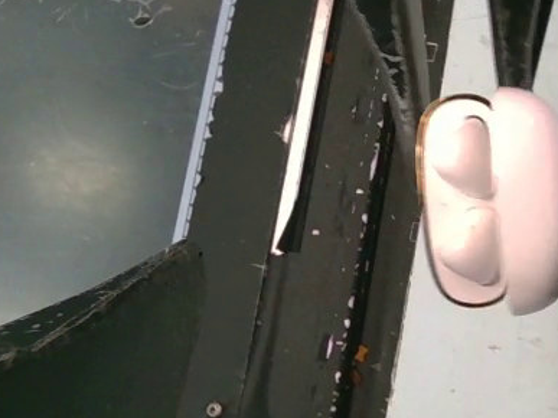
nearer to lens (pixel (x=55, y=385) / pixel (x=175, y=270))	pixel (x=55, y=385)
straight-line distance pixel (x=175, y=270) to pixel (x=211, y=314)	289 mm
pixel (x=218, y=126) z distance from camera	435 mm
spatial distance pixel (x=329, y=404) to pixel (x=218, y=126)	197 mm
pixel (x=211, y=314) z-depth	419 mm
